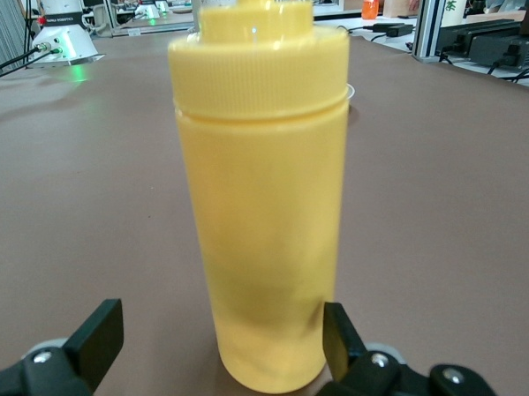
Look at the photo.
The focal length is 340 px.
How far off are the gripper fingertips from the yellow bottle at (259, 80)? My estimate: 0.115 m.
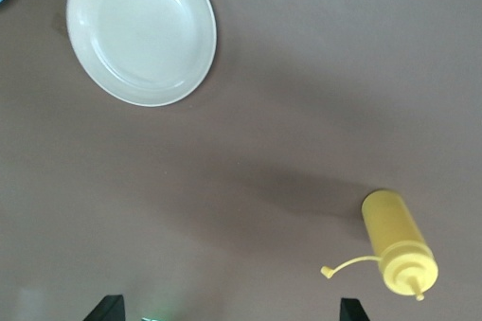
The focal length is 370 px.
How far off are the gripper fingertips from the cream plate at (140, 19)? My estimate: 0.448 m.
